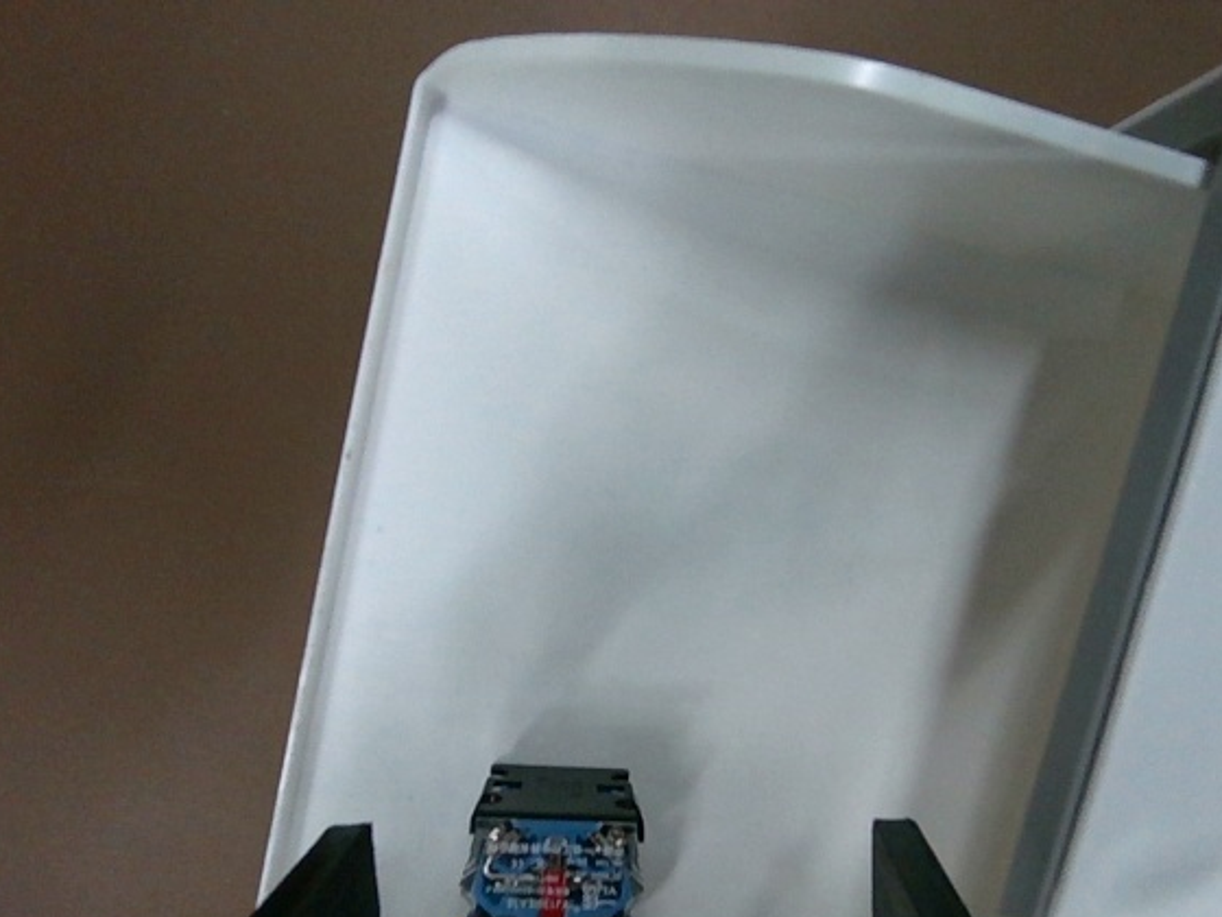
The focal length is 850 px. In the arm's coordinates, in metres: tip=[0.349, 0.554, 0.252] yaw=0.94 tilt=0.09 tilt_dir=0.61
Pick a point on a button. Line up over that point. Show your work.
Button: pixel (550, 883)
Where the gripper would land: (622, 794)
Offset right in the picture ≈ -0.016 m
Offset up in the picture ≈ -0.013 m
Picture right, in the arm's axes = (cos(yaw), sin(yaw)) = (cos(0.94), sin(0.94)) = (0.590, 0.808)
Picture up, in the arm's axes = (-sin(yaw), cos(yaw)) = (-0.808, 0.590)
Move = offset right * picture right + offset up * picture up = -0.016 * (0.590, 0.808) + (-0.013) * (-0.808, 0.590) = (0.001, -0.021) m
Goal = tip + move = (0.349, 0.554) + (0.001, -0.021) = (0.350, 0.533) m
Length of the move = sqrt(0.001^2 + (-0.021)^2) = 0.021 m
Lined up to begin with (within 0.02 m)? 0.021 >= 0.02, so no
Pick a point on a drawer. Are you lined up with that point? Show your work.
Drawer: pixel (380, 418)
Where the gripper would land: (622, 794)
Offset right in the picture ≈ -0.050 m
Offset up in the picture ≈ 0.081 m
Picture right, in the arm's axes = (cos(yaw), sin(yaw)) = (cos(0.94), sin(0.94)) = (0.590, 0.808)
Picture up, in the arm's axes = (-sin(yaw), cos(yaw)) = (-0.808, 0.590)
Move = offset right * picture right + offset up * picture up = -0.050 * (0.590, 0.808) + 0.081 * (-0.808, 0.590) = (-0.095, 0.007) m
Goal = tip + move = (0.349, 0.554) + (-0.095, 0.007) = (0.254, 0.561) m
Length of the move = sqrt((-0.095)^2 + 0.007^2) = 0.095 m
Lined up (within 0.02 m)? 0.095 >= 0.02, so no
